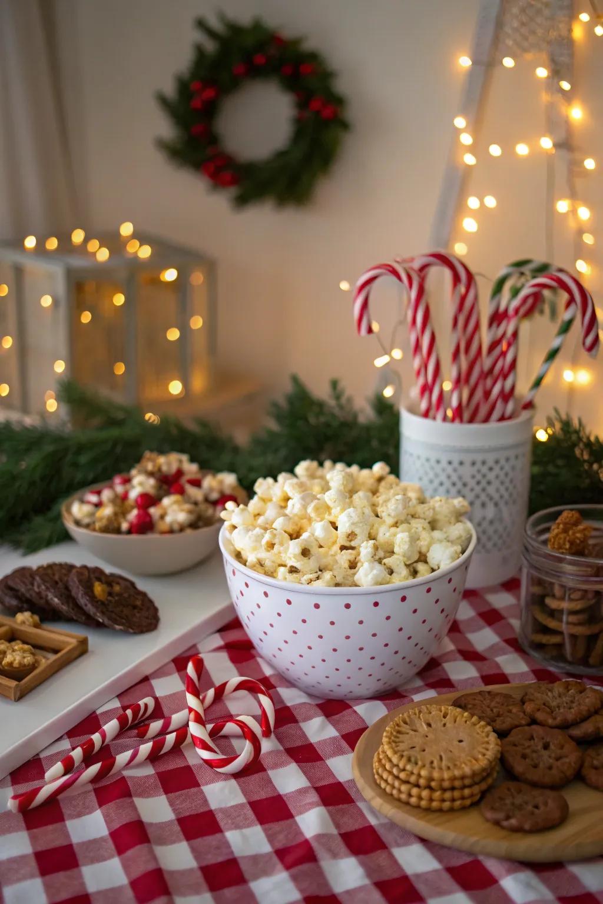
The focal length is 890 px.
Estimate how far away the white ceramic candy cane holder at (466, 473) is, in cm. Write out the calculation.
Edges: (467, 423), (467, 589)
Physical size ~ 23.7 cm
Size in pixels = 589 - 423 = 166 px
Distance from the camera = focal length * physical size / size in pixels = 890 * 23.7 / 166 = 127.1 cm
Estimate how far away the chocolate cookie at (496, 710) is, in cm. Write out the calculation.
Edges: (453, 701), (530, 722)
Physical size ~ 8.3 cm
Size in pixels = sqrt((530 - 453)**2 + (722 - 701)**2) = 80 px
Distance from the camera = focal length * physical size / size in pixels = 890 * 8.3 / 80 = 92.3 cm
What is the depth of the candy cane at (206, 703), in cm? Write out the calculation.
Edges: (137, 727), (274, 725)
Physical size ~ 15.0 cm
Size in pixels = sqrt((274 - 137)**2 + (727 - 725)**2) = 137 px
Distance from the camera = focal length * physical size / size in pixels = 890 * 15.0 / 137 = 97.4 cm
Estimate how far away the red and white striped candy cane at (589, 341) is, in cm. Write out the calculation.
Edges: (543, 272), (532, 408)
Physical size ~ 18.9 cm
Size in pixels = sqrt((543 - 532)**2 + (408 - 272)**2) = 136 px
Distance from the camera = focal length * physical size / size in pixels = 890 * 18.9 / 136 = 123.7 cm
